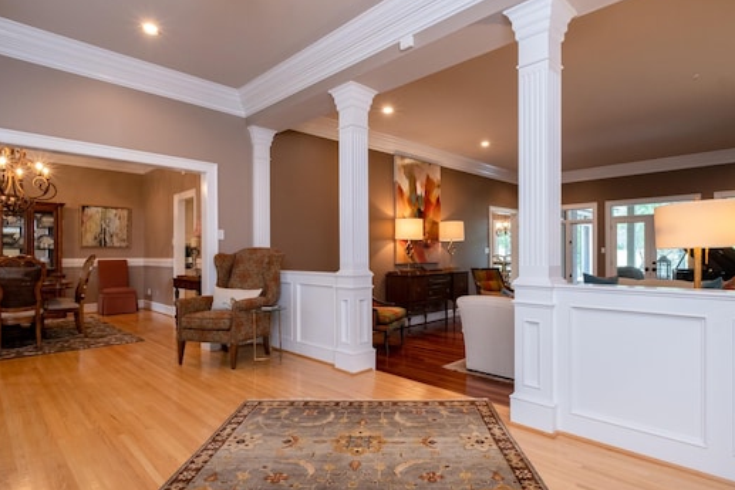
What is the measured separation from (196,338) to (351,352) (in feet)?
4.75

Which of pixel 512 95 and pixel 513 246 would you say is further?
pixel 513 246

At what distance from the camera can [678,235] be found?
2128mm

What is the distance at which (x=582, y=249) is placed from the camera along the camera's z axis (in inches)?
339

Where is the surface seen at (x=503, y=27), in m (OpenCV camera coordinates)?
(0.90, -1.42, 2.65)

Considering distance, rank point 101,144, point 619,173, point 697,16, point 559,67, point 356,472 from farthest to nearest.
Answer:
point 619,173 > point 101,144 > point 697,16 > point 559,67 > point 356,472

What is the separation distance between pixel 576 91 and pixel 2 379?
6081mm

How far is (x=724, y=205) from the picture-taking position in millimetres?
2018

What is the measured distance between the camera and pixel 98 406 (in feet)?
9.39

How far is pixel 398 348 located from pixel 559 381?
8.29 feet

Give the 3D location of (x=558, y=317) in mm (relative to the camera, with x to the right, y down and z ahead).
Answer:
(1122, 428, 2274)

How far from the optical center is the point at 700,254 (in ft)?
7.39

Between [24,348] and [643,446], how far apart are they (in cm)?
587

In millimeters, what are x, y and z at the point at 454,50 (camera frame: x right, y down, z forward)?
(643, -1418, 2971)

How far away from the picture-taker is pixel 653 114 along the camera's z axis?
499 centimetres

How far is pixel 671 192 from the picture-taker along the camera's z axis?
721 centimetres

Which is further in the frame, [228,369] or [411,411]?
[228,369]

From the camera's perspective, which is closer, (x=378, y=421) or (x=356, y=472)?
(x=356, y=472)

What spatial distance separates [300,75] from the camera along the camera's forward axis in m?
3.86

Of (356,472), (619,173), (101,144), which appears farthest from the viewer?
(619,173)

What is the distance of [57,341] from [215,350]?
2.10 metres

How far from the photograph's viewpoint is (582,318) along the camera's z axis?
2202 mm

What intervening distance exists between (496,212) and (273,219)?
207 inches
